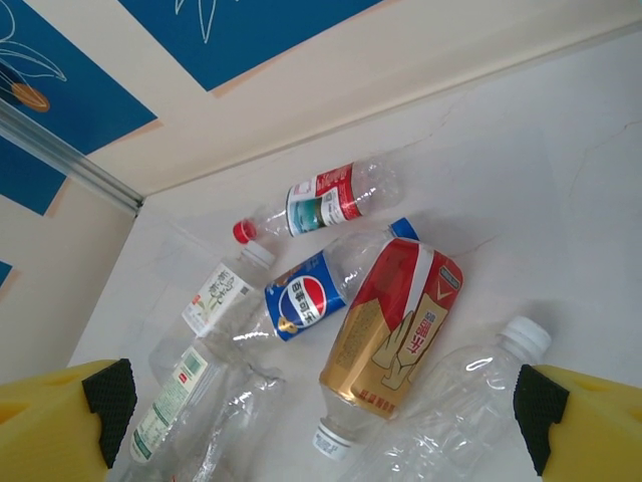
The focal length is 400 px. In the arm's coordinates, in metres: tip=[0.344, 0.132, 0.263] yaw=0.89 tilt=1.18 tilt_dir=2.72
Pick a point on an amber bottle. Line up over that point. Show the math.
Amber bottle: pixel (394, 331)
Going straight down, the gripper lands at: (520, 479)
Gap right in the image ≈ -0.055 m
Gap up in the image ≈ 0.097 m
Image right, in the arm's axes = (cos(yaw), sin(yaw)) = (cos(0.89), sin(0.89)) = (0.629, 0.777)
Image up, in the arm's axes = (-sin(yaw), cos(yaw)) = (-0.777, 0.629)
Move = gap right × image right + gap up × image up = -0.055 × (0.629, 0.777) + 0.097 × (-0.777, 0.629) = (-0.110, 0.018) m
New position = tip + move = (0.344, 0.132) + (-0.110, 0.018) = (0.234, 0.150) m
Distance to move = √((-0.110)² + 0.018²) = 0.111 m
Already lined up (within 0.02 m)? 0.111 ≥ 0.02, so no
